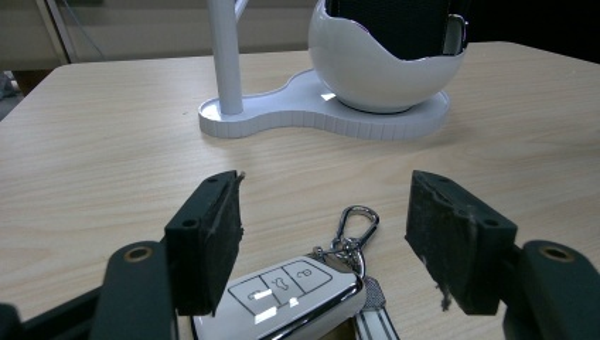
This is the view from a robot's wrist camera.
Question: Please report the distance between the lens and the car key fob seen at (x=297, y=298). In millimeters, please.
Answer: 113 mm

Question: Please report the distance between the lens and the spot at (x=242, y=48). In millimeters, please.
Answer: 1449 mm

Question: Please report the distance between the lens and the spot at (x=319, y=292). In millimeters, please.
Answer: 115 mm

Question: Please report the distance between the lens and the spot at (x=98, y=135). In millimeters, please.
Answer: 250 mm

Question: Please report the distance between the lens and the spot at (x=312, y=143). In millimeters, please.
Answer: 255 mm

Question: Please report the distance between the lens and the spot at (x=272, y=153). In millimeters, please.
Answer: 240 mm

